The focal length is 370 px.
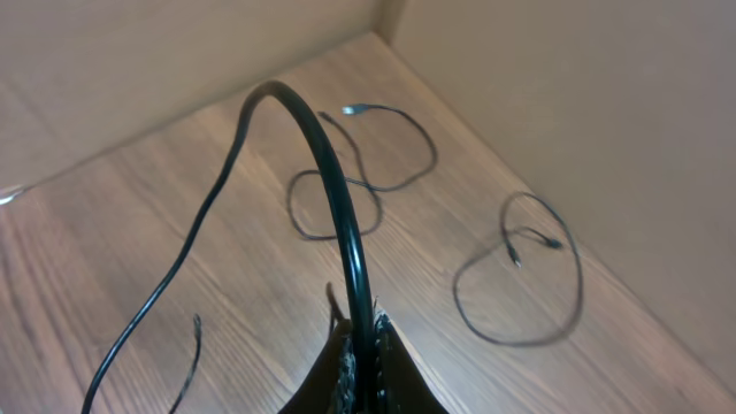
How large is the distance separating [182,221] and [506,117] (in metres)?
0.58

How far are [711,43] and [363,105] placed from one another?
1.624 ft

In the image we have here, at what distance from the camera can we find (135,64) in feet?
1.62

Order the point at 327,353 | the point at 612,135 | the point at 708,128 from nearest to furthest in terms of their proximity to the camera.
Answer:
the point at 327,353, the point at 708,128, the point at 612,135

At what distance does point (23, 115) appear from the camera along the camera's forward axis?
44.4 centimetres

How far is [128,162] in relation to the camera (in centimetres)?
56.7

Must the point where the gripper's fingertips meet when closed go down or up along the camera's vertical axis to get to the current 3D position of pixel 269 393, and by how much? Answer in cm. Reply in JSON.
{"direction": "down", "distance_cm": 21.0}

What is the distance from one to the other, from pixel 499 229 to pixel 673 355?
372 mm

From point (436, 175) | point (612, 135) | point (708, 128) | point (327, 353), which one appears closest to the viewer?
point (327, 353)

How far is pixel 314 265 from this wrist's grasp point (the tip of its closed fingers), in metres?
0.48

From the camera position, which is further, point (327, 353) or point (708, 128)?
point (708, 128)

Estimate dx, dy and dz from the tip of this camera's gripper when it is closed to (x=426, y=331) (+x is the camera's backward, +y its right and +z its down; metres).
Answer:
(-0.470, 0.087, 0.154)

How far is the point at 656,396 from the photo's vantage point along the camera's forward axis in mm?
609

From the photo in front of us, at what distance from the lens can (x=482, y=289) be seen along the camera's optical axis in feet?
2.02

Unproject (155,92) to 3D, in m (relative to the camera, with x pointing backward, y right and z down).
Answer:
(-0.553, -0.319, -0.173)

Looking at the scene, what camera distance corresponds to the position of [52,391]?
1.432 feet

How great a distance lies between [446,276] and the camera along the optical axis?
610 mm

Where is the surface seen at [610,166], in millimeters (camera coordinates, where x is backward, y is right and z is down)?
(-584, 380, -66)

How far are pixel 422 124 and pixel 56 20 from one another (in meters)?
0.55

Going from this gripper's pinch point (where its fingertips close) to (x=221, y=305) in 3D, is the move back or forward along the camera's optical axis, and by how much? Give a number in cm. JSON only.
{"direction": "forward", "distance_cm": 42.0}

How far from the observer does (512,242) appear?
666 millimetres

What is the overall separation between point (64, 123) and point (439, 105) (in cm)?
61.8

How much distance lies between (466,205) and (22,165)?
668mm

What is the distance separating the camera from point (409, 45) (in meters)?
0.77

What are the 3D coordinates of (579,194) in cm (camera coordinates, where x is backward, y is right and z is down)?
(-65.2, 36.8, -2.3)

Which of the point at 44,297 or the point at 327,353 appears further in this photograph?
the point at 44,297
